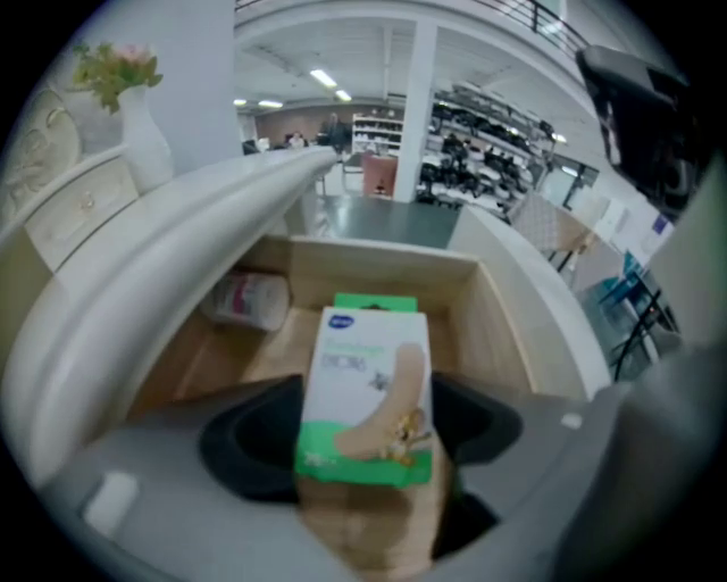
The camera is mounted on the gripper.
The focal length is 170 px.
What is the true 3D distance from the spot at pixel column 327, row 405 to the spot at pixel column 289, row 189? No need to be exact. Best guess: 12 centimetres.
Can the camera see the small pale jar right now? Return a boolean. True
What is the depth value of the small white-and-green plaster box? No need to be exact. 8 centimetres.
